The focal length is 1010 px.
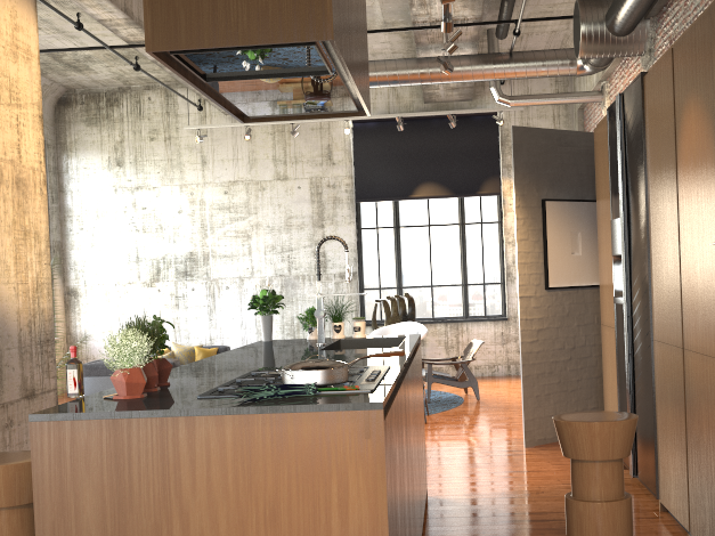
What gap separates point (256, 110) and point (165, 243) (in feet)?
42.7

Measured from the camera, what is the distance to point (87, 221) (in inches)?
699

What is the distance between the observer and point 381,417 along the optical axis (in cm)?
343

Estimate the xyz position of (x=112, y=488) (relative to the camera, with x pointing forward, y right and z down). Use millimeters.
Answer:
(3509, -855, 770)

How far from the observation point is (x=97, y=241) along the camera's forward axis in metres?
17.7

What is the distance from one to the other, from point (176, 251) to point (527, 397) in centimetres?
929

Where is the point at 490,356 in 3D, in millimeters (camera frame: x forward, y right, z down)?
(17066, 2264, 1501)

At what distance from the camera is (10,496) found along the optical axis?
4297 millimetres

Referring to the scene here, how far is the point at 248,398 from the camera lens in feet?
11.8

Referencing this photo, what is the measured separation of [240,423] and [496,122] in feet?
43.3

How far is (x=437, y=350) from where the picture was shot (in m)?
17.2

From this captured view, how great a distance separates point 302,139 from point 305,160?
35 centimetres

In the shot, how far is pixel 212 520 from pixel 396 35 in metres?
12.3

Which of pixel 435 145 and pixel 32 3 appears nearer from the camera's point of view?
pixel 32 3

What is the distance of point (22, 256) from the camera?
7301mm

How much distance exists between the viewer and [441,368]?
17151 mm

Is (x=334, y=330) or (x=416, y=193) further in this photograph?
(x=416, y=193)

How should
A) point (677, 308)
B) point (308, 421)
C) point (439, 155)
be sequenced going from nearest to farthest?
1. point (308, 421)
2. point (677, 308)
3. point (439, 155)

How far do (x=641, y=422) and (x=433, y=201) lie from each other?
10178 mm

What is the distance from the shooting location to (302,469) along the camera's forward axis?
11.3 ft

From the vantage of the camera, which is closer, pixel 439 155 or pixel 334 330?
pixel 334 330

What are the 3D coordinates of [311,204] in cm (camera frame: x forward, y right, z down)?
(1739, -78, -108)

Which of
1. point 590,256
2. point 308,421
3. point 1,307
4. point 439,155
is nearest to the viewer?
point 308,421
